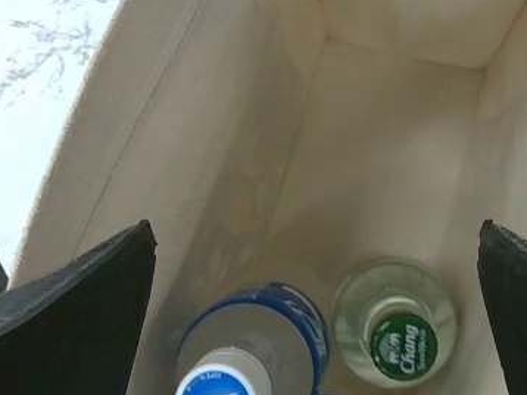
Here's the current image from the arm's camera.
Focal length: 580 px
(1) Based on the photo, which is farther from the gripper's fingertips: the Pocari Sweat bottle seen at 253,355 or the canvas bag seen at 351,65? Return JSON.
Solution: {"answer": "canvas bag"}
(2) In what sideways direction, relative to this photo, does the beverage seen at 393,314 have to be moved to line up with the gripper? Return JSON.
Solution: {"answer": "left"}
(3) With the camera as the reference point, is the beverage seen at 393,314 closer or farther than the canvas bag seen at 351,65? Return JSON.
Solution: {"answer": "closer"}
